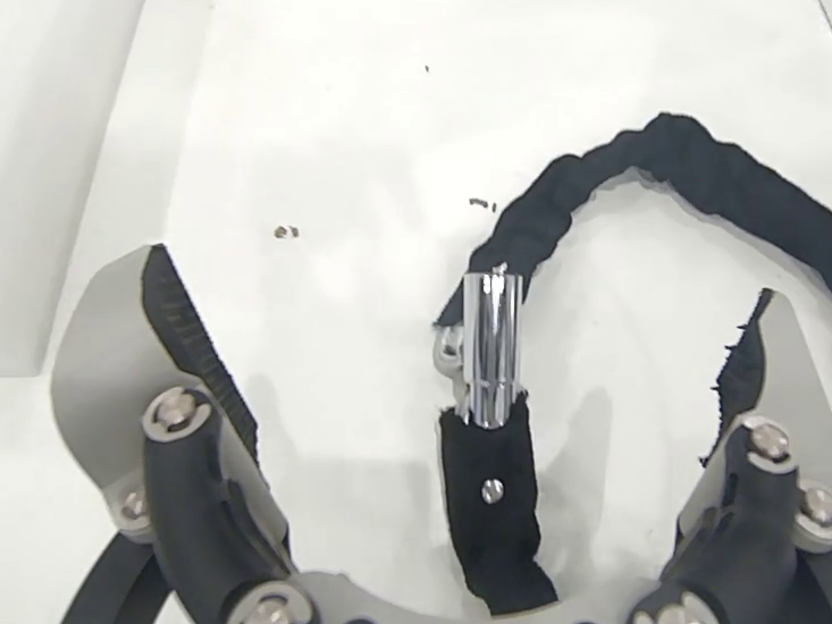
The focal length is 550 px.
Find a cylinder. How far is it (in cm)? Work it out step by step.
Location: (490, 295)
Edges: (492, 270), (492, 428)
Size in pixels = 428 - 270 = 158 px
Physical size ≈ 4.9 cm
Distance from the camera = focal length × physical size / size in pixels = 550 × 4.9 / 158 = 17.1 cm
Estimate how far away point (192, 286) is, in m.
0.202
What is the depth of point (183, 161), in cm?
22.4
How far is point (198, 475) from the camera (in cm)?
7.8
